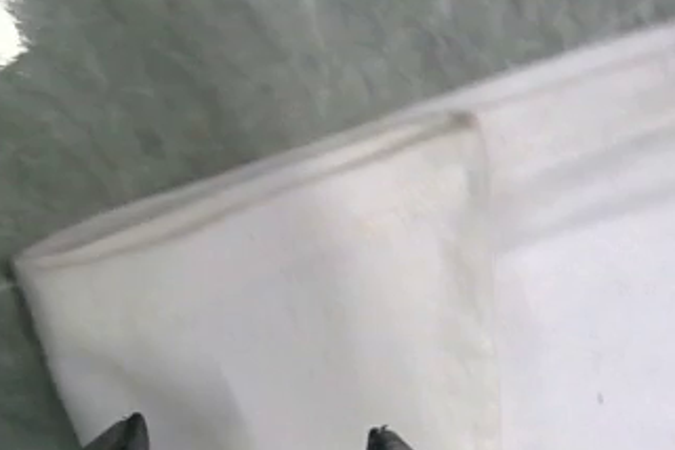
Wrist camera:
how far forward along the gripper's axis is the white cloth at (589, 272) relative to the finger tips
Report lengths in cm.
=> 10.8
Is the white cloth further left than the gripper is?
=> no
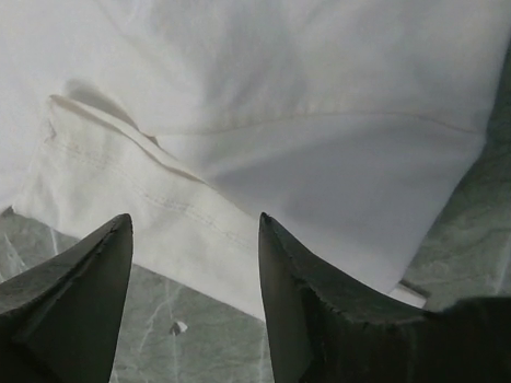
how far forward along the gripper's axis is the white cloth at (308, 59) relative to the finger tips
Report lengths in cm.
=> 5.0
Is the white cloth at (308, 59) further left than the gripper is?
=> no
